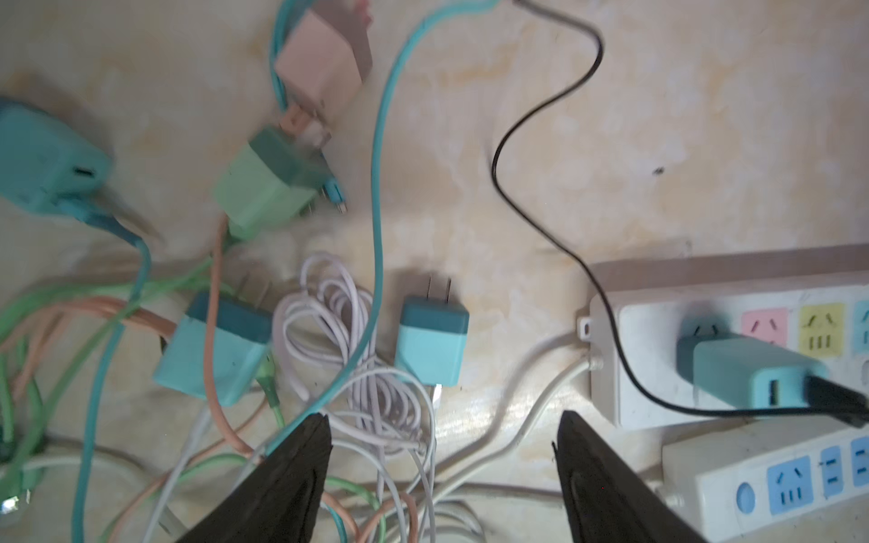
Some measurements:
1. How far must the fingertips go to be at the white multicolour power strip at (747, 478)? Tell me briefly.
254 millimetres from the fingertips.
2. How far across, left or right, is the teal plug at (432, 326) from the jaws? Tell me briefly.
2 millimetres left, approximately.
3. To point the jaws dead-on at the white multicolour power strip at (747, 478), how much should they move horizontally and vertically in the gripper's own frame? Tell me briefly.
Go 210 millimetres right and 130 millimetres down.
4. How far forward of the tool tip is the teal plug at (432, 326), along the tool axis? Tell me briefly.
About 83 millimetres along the axis.
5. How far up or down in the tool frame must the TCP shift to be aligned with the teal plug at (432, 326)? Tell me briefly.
The gripper should go 27 millimetres down.
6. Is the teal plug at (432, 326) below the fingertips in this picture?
No.
